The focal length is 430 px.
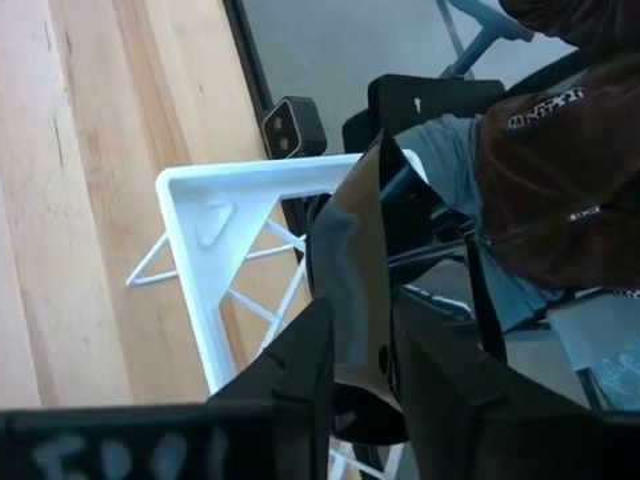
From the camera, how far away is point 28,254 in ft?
0.863

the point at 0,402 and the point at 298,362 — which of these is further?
the point at 0,402

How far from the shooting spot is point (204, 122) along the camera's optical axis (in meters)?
0.352

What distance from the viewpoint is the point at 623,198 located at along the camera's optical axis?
59.7 cm

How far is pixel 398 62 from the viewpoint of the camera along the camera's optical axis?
5.346ft

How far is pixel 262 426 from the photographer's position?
3.6 centimetres

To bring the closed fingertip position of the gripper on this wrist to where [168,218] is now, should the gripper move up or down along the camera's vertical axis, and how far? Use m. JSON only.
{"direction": "up", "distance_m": 0.028}

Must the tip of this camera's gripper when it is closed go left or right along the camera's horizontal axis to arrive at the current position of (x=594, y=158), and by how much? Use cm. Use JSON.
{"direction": "right", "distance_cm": 38.3}

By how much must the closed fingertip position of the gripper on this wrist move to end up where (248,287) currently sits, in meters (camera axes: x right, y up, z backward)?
(-0.066, -0.016, -0.218)

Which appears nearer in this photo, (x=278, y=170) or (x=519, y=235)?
(x=278, y=170)

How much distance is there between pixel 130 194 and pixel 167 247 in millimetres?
45

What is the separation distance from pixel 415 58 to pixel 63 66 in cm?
160.4

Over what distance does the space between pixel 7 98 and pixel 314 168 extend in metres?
0.227

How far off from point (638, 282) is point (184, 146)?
66.0 centimetres

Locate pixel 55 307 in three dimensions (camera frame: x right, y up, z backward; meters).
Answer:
(-0.160, -0.041, -0.261)

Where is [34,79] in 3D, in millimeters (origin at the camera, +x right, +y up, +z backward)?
(-194, 109, -295)

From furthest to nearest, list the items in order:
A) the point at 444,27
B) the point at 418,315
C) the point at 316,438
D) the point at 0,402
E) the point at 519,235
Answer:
the point at 444,27, the point at 519,235, the point at 0,402, the point at 418,315, the point at 316,438

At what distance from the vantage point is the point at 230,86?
0.375 metres

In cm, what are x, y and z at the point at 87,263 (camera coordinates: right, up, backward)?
(-14.9, -1.5, -27.8)

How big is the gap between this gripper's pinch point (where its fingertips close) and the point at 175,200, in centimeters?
9.3

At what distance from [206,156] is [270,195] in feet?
0.572

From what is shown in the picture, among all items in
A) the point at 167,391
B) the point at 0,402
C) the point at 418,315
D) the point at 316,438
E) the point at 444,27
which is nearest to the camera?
the point at 316,438

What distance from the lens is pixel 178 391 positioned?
28.1 cm

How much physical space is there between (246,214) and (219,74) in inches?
9.43

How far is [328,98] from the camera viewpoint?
4.540 feet

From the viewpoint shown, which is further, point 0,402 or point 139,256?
point 139,256

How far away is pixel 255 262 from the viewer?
0.337m
